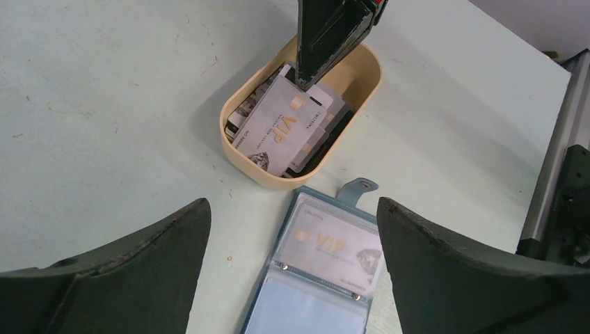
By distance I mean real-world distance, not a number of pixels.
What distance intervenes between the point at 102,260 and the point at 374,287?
24.1cm

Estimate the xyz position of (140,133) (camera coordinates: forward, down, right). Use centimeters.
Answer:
(28.1, -3.2, -14.7)

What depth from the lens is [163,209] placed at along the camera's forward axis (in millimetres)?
263

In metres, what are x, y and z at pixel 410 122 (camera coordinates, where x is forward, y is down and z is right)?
(0.358, -0.055, 0.137)

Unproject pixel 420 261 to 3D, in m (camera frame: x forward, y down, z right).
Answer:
(0.097, 0.031, 0.041)

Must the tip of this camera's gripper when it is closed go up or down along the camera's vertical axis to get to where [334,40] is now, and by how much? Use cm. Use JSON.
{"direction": "up", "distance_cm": 12.5}

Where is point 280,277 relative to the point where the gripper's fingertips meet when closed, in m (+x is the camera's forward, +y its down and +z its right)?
(0.107, 0.076, -0.013)

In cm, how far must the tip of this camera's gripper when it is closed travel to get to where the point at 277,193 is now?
14.3

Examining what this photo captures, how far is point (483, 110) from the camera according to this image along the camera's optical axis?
1.286ft

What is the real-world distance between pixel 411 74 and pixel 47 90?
0.399 m

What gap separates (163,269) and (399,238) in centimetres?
8.6

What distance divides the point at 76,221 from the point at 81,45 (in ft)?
0.591

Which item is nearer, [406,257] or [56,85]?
[406,257]

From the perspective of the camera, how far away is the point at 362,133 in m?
0.337

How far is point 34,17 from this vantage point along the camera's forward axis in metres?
0.298

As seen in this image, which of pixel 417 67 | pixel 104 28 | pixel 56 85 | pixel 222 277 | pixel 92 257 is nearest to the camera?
pixel 92 257

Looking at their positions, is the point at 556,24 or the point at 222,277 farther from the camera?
the point at 556,24

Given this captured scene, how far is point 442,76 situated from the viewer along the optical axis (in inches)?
15.59

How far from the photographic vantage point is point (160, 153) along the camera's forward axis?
279mm

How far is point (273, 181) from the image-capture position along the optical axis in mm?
257

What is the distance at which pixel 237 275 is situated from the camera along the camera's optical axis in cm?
25.8

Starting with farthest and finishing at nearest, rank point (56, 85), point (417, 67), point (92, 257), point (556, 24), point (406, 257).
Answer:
point (556, 24), point (417, 67), point (56, 85), point (406, 257), point (92, 257)

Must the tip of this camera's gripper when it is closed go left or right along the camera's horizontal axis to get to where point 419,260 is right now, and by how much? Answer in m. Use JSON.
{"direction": "right", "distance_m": 0.042}

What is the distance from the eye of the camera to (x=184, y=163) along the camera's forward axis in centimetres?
28.1

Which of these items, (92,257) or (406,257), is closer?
(92,257)

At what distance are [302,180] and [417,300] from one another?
16.4cm

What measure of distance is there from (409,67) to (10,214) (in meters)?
0.439
